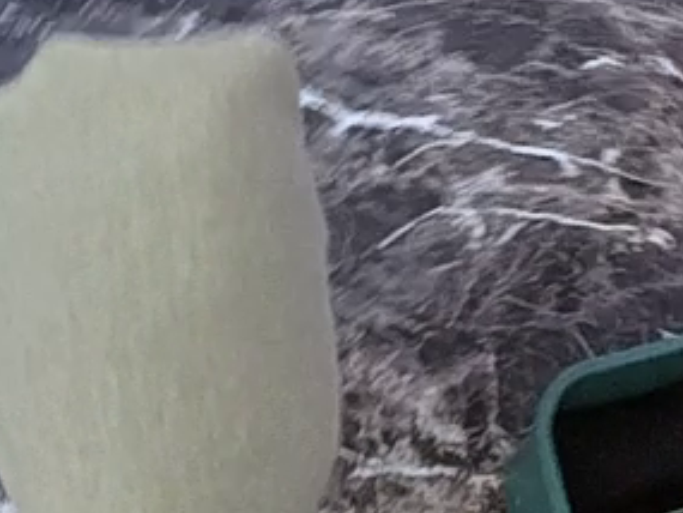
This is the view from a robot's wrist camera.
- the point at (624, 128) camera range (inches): 18.6
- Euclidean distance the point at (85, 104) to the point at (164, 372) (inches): 1.1
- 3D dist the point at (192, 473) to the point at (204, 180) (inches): 1.0
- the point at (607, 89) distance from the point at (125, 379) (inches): 18.4
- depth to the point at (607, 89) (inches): 19.1
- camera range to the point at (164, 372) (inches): 2.8
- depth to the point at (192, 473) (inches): 2.7
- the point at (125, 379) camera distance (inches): 2.7
